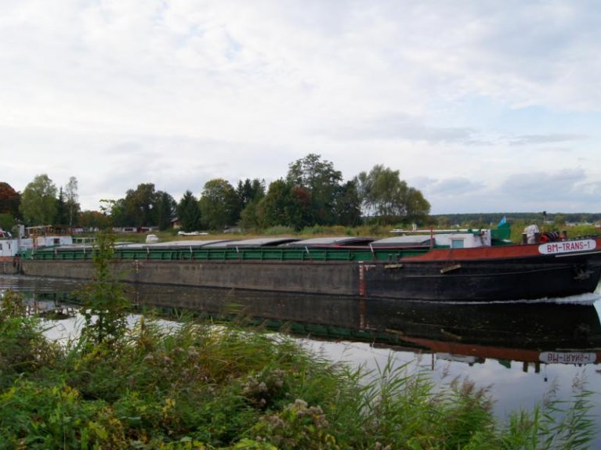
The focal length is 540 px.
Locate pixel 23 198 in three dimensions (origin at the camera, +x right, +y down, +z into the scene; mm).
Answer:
(-32729, -3143, 65346)

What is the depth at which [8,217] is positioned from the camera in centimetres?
4789

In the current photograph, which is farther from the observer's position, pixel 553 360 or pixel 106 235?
pixel 553 360

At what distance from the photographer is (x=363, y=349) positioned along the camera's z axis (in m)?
10.9

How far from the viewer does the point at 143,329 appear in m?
6.26

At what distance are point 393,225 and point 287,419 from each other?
56.5 metres

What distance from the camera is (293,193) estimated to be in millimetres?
58904

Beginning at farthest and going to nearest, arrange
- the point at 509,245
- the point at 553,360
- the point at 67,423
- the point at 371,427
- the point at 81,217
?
the point at 509,245
the point at 553,360
the point at 81,217
the point at 371,427
the point at 67,423

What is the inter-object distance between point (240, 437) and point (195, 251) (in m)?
21.9

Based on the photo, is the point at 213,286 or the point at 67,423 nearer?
the point at 67,423

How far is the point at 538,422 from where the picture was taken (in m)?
5.51

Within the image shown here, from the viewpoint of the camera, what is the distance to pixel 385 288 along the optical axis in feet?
58.2

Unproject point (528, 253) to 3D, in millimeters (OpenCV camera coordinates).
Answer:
(6539, 810, 15363)

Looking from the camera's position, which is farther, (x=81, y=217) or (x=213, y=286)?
(x=213, y=286)

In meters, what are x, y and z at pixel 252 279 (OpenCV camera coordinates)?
(-1.89, 2.18, 21.67)

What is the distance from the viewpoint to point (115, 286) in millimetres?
5567

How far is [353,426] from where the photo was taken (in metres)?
4.30

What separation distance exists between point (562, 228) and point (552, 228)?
194cm

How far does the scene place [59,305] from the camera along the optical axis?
62.6ft

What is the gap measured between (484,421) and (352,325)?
8.65 metres

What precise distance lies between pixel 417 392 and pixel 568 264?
11899mm

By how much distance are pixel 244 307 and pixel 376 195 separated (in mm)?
46963

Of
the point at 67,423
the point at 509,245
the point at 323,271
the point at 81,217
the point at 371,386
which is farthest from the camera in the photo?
the point at 323,271
